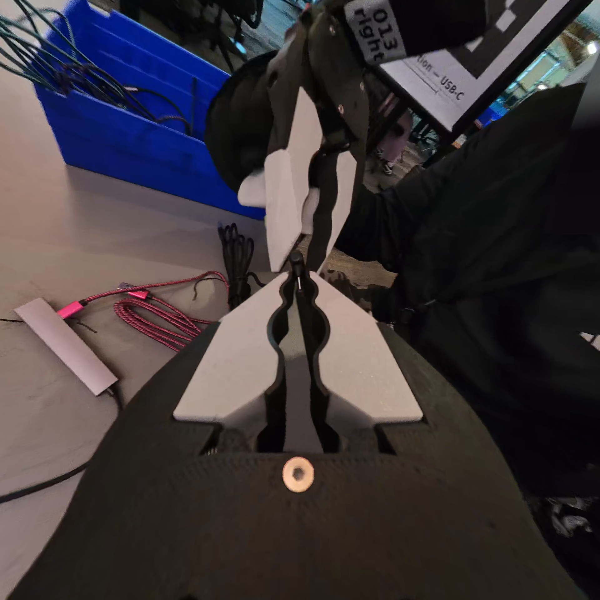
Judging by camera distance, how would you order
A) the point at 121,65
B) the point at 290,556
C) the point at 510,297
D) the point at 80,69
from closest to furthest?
the point at 290,556
the point at 80,69
the point at 510,297
the point at 121,65

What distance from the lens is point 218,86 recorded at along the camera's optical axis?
1.396ft

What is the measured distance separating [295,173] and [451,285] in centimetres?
32.1

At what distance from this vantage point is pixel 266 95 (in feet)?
0.50

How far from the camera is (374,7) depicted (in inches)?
5.60

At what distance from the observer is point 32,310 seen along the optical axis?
22.7cm

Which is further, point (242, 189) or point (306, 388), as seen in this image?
point (306, 388)

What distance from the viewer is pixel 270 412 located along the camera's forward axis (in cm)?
7.2

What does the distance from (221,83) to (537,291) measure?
0.56 m

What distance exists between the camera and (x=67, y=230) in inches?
11.09

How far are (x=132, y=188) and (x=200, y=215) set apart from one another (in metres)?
0.09

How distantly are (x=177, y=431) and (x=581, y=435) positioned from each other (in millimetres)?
408

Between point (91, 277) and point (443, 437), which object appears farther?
point (91, 277)

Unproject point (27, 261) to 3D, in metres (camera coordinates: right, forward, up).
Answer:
(-0.270, 0.250, 0.038)

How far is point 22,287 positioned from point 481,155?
1.876ft

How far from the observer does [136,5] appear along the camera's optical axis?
1274 millimetres

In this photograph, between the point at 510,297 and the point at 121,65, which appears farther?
the point at 121,65

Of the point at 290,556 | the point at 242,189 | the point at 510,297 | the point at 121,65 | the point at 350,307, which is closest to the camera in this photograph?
the point at 290,556

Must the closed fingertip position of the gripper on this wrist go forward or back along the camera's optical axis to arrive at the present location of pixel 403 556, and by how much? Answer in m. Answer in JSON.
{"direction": "back", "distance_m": 0.112}

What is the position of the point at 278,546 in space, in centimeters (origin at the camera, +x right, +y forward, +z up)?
(-0.3, 4.1, -4.0)

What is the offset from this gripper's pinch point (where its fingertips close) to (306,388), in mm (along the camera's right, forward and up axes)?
(9, 187, -135)

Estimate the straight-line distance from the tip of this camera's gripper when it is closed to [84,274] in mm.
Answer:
260

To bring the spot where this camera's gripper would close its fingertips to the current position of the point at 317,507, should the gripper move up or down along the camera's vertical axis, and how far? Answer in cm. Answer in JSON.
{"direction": "down", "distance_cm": 5.2}

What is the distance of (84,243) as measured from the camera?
284 mm

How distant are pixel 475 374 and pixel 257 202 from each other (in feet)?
1.12

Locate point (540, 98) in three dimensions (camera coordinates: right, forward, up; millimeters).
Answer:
(317, 332, 266)

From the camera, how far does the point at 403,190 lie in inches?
17.14
